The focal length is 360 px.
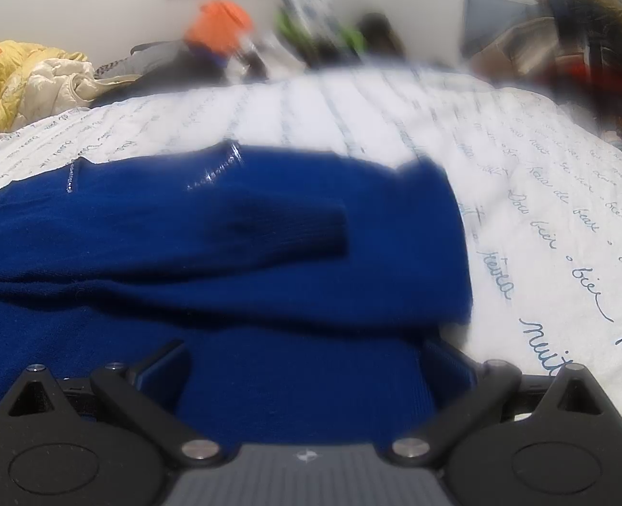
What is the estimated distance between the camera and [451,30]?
2104mm

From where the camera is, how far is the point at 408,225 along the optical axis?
0.211 meters

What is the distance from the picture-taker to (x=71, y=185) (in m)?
0.285

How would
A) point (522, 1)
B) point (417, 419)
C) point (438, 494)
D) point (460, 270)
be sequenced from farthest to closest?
1. point (522, 1)
2. point (460, 270)
3. point (417, 419)
4. point (438, 494)

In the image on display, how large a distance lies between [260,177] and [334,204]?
9.2cm

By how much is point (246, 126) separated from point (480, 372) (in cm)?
39.0

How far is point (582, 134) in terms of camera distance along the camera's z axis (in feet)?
1.560

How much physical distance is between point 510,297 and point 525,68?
4.738 feet

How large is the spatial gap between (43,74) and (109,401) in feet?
2.850

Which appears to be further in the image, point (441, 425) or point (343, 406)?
point (343, 406)

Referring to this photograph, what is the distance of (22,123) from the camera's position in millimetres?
573

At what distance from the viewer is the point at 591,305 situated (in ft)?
0.550

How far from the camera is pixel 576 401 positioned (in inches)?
2.70

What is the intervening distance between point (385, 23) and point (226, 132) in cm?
246.7

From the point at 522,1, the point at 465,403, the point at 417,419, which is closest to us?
the point at 465,403

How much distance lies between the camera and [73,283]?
16.1cm

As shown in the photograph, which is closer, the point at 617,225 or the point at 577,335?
the point at 577,335

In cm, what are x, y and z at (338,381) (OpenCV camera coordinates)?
(1.1, 5.0, 13.3)

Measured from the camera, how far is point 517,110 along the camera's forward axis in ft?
1.732

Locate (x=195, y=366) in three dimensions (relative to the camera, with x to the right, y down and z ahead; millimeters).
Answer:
(-47, 46, 137)

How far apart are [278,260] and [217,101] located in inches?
17.34

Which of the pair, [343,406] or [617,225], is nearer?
[343,406]

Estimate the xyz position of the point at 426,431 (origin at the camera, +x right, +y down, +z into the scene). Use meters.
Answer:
(0.022, 0.034, 0.060)
